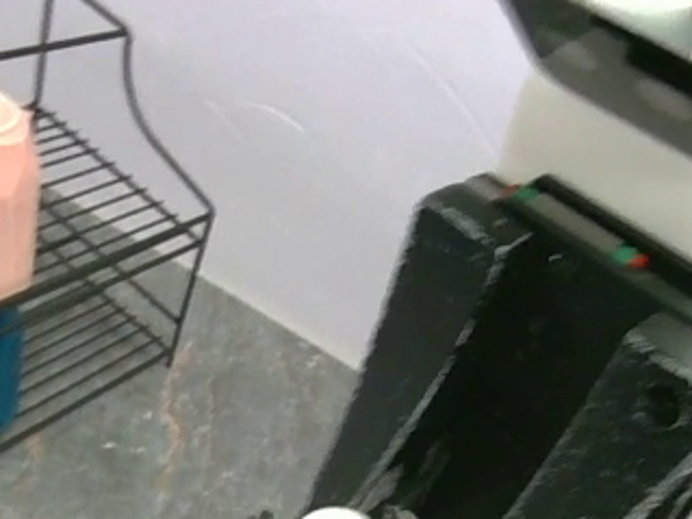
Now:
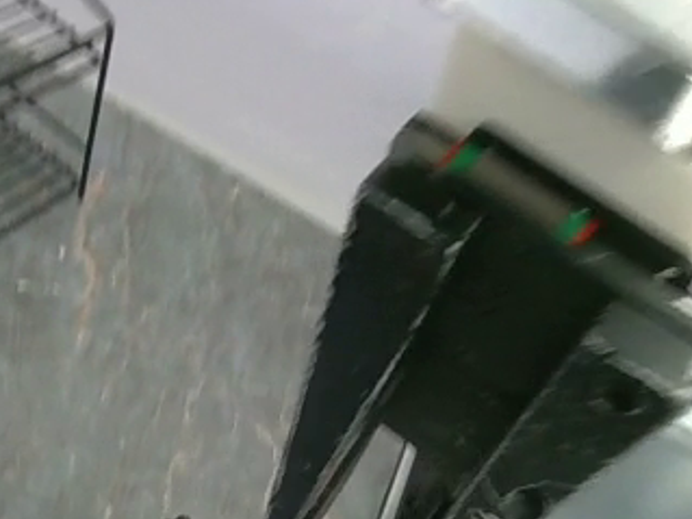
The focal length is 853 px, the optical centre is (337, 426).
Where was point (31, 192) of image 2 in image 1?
[123, 360]
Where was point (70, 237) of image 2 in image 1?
[157, 402]
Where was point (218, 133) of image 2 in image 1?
[298, 310]
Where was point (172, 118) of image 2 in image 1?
[256, 296]
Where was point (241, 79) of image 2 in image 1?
[323, 261]
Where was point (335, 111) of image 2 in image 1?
hidden
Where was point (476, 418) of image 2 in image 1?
moved
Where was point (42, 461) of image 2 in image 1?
out of view
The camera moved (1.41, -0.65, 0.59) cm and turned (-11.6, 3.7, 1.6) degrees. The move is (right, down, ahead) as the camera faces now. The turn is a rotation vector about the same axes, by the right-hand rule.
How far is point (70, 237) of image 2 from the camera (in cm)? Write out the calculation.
Same point in image 1: (157, 402)
Lens distortion: small
Corrected for the turn = (157, 402) rotated by (11.6, -3.7, -1.6) degrees = (90, 230)
Disparity in x = 90 − 70 = 20 px
Pixels from centre = 90 − 337 = -247 px
Depth = (focal length × move right − pixels from centre × move ahead) / disparity = (853 × 1.41 − (-247) × 0.59) / 20 = (1202.73 − (-145.73)) / 20 = 1348.46 / 20 = 67.4 cm
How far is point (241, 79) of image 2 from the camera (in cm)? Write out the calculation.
Same point in image 1: (323, 261)
Lens distortion: small
Corrected for the turn = (323, 261) rotated by (11.6, -3.7, -1.6) degrees = (257, 72)
Disparity in x = 257 − 241 = 16 px
Pixels from centre = 257 − 337 = -80 px
Depth = (focal length × move right − pixels from centre × move ahead) / disparity = (853 × 1.41 − (-80) × 0.59) / 16 = (1202.73 − (-47.2)) / 16 = 1249.93 / 16 = 78.1 cm
